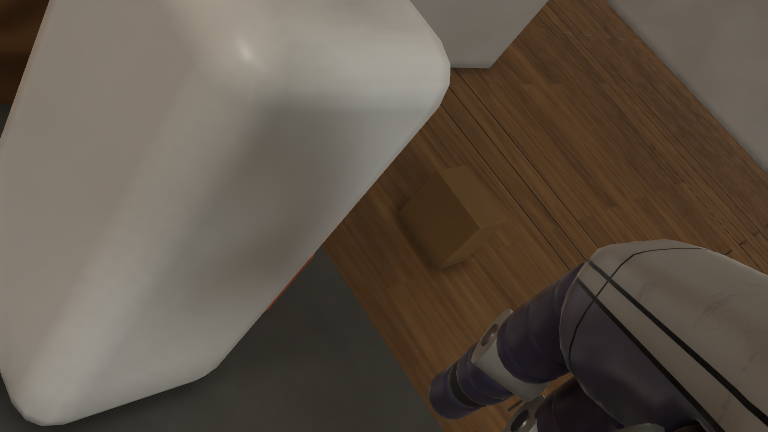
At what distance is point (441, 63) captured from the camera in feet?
0.755

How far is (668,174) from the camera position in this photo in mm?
3230

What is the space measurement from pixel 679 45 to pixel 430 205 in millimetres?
3400

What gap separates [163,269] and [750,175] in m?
4.373

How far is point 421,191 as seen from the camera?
175.6cm

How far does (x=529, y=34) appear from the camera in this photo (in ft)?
11.020

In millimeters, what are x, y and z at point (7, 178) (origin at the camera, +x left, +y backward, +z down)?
(140, -264, -14)

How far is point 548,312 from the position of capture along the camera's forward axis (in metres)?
0.141

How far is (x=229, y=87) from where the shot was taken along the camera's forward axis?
0.178 m

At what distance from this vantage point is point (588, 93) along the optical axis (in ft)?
10.850

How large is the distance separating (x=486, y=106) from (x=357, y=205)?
39.02 inches

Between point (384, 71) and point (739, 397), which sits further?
point (384, 71)

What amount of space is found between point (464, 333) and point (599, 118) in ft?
6.012

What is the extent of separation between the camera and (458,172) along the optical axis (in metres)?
1.769

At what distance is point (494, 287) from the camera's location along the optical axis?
6.131ft

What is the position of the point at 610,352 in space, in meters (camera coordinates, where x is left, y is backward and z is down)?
(-0.033, -0.102, 0.020)

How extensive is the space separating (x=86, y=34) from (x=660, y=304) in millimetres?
185

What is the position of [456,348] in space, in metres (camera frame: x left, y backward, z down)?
(-0.167, -1.627, 0.305)

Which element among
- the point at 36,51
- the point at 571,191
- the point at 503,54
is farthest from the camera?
the point at 503,54

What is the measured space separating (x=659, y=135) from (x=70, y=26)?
3.632 m

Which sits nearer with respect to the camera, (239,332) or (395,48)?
(395,48)

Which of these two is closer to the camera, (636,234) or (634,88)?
(636,234)

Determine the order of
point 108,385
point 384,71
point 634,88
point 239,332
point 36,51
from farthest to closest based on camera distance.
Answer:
point 634,88 > point 239,332 > point 108,385 > point 36,51 > point 384,71
